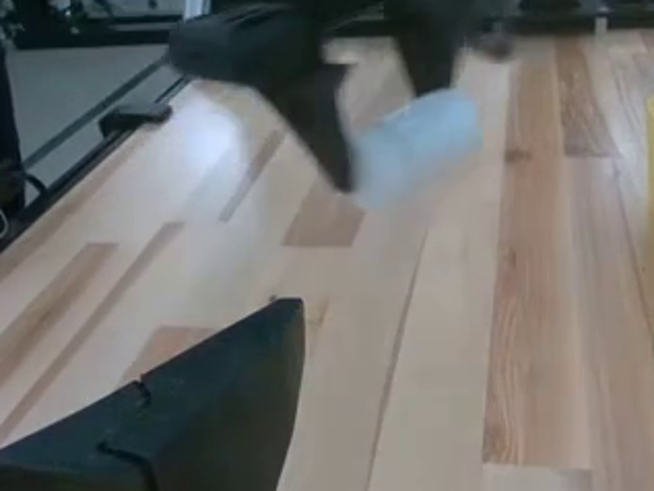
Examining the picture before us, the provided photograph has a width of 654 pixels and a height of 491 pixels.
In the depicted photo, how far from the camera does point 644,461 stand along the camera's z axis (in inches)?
10.04

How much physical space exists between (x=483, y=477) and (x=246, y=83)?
0.584 feet

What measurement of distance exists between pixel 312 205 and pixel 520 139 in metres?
0.17

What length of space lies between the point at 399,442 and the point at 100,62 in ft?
2.27

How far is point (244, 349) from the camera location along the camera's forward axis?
0.09 metres

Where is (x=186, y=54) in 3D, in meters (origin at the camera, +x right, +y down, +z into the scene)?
(-0.053, -0.074, 0.264)

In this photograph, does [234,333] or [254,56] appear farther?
[254,56]

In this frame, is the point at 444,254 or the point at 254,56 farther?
the point at 444,254

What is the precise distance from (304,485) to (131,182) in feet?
1.02

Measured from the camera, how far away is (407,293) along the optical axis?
1.186ft

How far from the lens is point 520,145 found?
483 millimetres

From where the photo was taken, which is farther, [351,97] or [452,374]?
[351,97]

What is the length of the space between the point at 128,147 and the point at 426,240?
0.948ft

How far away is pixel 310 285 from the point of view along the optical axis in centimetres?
38.2

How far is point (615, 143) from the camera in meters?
0.46

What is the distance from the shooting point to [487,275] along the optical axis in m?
0.36

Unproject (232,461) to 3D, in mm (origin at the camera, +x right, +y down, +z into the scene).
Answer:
(-10, 25, 81)

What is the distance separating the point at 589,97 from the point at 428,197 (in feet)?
0.66

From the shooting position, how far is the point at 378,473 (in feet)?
0.90

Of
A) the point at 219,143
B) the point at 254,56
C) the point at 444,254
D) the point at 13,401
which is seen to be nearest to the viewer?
the point at 254,56

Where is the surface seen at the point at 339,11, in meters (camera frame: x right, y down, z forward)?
(0.006, -0.102, 0.287)

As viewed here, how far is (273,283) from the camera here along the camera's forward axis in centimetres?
38.9

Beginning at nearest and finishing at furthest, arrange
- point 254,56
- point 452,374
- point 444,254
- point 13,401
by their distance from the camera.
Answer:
1. point 254,56
2. point 452,374
3. point 13,401
4. point 444,254
